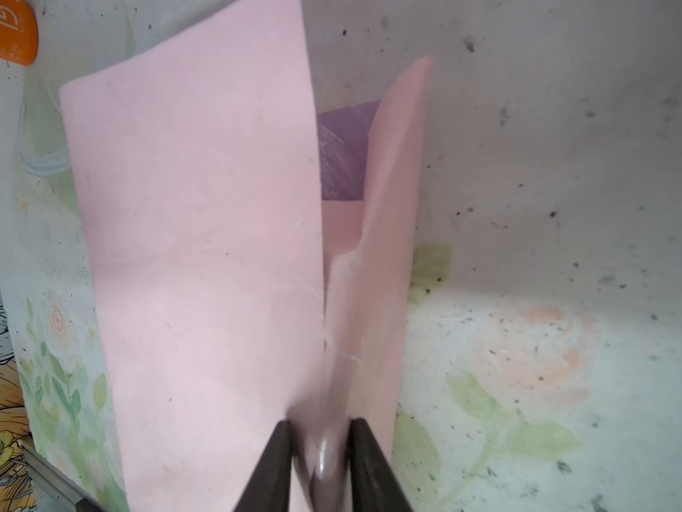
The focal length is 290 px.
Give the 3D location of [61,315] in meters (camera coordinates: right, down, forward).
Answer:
(-0.334, 0.066, 0.315)

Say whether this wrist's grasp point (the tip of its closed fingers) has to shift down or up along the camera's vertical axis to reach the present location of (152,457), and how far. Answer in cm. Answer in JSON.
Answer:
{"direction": "down", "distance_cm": 3.7}

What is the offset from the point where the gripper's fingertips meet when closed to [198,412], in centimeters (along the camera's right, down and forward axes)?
(-5.0, 0.4, 1.8)

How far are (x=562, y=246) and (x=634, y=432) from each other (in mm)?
74

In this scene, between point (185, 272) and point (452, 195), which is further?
point (452, 195)

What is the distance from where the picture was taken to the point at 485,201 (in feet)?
0.423

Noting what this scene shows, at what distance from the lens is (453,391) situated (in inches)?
5.64

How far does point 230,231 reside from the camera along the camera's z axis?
86mm

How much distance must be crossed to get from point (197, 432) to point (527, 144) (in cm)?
17.3

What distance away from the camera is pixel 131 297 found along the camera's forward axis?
116mm

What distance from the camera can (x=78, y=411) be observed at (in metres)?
0.331

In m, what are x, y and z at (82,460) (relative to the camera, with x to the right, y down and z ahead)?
(-0.351, 0.258, 0.349)

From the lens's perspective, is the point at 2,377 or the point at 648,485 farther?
the point at 2,377

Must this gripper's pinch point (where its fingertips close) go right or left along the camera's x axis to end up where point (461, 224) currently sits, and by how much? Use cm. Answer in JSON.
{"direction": "right", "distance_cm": 6.1}

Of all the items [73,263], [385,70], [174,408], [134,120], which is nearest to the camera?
[134,120]

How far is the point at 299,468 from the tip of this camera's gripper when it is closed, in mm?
11

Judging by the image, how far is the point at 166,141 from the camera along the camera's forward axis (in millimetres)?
91

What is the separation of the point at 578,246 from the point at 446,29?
98mm

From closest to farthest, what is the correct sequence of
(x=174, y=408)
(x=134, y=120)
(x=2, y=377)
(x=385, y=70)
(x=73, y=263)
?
(x=134, y=120) < (x=174, y=408) < (x=385, y=70) < (x=73, y=263) < (x=2, y=377)

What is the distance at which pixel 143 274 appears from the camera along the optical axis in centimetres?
11.0

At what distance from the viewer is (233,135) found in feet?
0.250

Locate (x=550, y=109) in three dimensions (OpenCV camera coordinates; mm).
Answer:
(79, -52, 117)

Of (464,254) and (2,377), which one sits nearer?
(464,254)

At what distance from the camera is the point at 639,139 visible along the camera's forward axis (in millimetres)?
109

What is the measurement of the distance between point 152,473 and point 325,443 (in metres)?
0.118

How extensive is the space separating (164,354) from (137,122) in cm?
8.3

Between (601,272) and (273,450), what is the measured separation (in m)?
0.132
